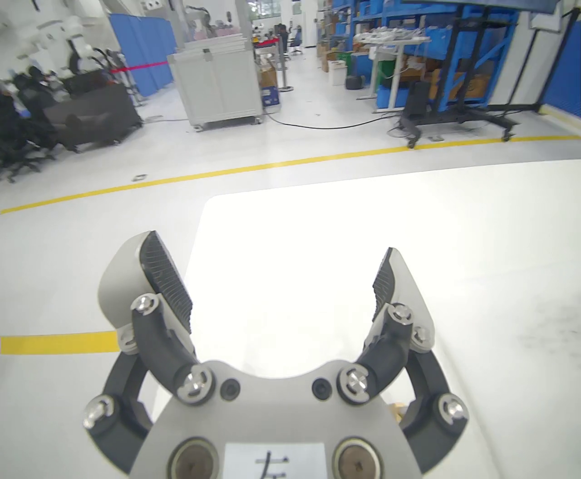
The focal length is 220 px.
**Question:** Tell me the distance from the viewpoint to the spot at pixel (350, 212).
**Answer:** 0.40 metres

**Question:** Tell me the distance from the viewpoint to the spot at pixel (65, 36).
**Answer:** 2.17 metres

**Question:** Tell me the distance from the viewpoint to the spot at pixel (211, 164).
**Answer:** 2.15 metres

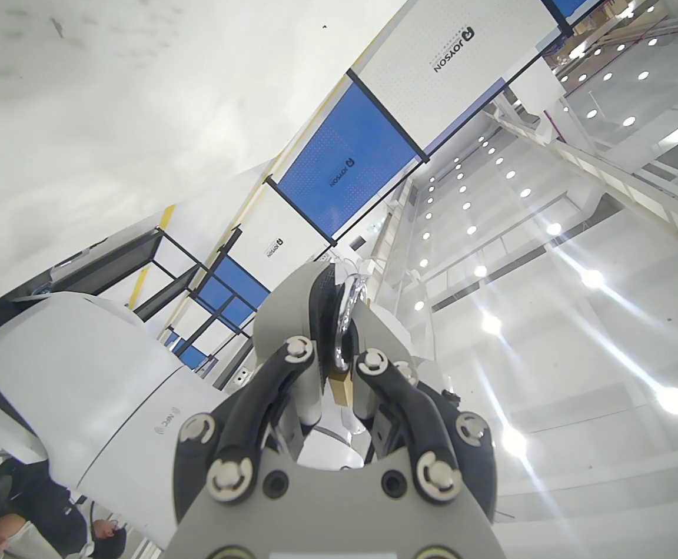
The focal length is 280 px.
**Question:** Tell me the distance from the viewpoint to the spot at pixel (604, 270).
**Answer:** 3.83 metres

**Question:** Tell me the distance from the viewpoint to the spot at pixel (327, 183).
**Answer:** 3.56 metres

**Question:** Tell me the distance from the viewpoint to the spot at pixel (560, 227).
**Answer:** 4.48 metres

